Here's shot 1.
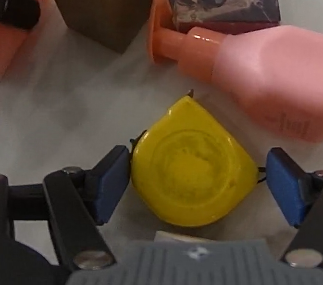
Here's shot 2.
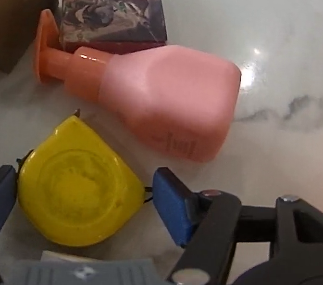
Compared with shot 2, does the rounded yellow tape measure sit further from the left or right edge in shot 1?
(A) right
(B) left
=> B
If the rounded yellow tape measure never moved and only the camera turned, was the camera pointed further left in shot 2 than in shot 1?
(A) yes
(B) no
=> B
